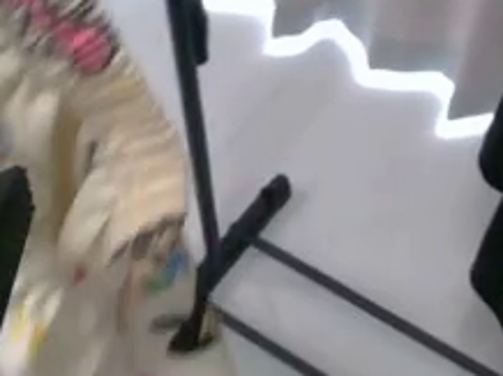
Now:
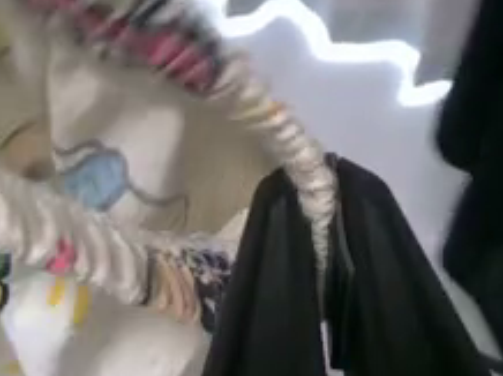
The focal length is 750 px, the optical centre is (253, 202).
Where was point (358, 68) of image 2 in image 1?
[397, 96]
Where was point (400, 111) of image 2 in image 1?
[435, 142]
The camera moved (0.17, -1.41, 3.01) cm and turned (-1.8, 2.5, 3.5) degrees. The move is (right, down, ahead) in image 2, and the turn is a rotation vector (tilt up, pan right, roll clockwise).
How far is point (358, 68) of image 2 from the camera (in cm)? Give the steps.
Same point in image 1: (397, 96)
Lens distortion: small
Corrected for the turn = (397, 96) rotated by (1.8, -2.5, -3.5) degrees = (357, 65)
Parallax in y = 65 - 68 = -3 px, too small to triangulate
Depth by eye ≈ 137.1 cm
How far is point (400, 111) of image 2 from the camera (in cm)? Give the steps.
Same point in image 1: (435, 142)
Lens distortion: small
Corrected for the turn = (435, 142) rotated by (1.8, -2.5, -3.5) degrees = (397, 109)
Parallax in x = 397 - 400 = -3 px, too small to triangulate
Depth by eye ≈ 132.8 cm
